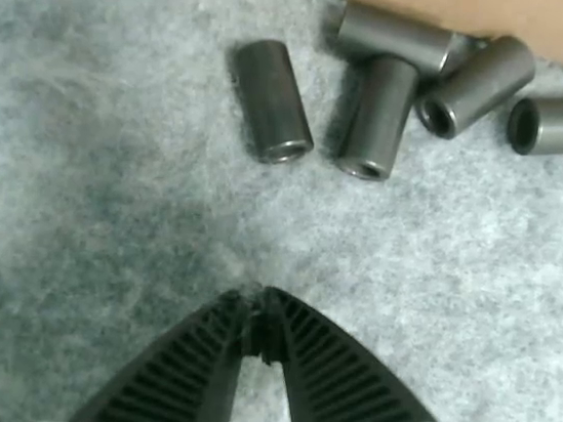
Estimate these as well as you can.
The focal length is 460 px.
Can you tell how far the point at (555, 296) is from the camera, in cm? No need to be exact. I'd say 14 cm.
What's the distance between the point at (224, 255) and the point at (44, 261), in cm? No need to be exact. About 5 cm apart.
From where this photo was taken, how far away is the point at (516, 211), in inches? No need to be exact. Around 6 in.
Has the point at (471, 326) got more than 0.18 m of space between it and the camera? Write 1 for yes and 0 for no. 0
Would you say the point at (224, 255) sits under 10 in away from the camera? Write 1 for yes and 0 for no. 1
